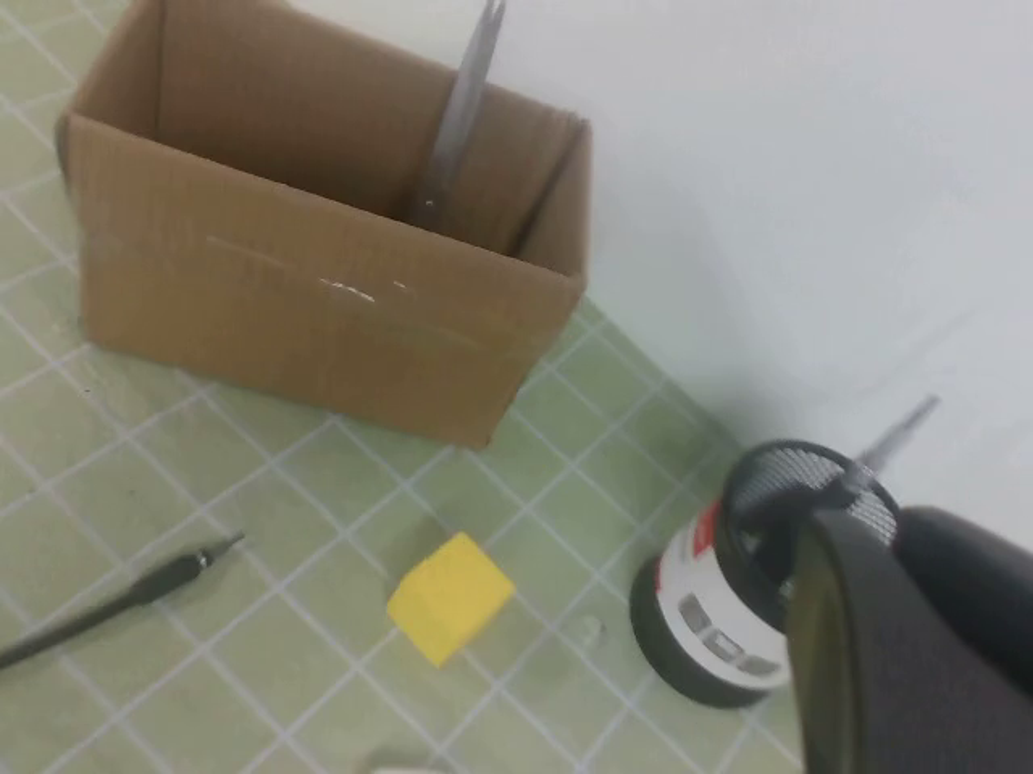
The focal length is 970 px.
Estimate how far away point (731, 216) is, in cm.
47.6
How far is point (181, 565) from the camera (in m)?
0.398
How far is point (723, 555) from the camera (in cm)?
39.9
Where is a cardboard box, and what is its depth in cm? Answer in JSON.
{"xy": [246, 141], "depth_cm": 46.2}
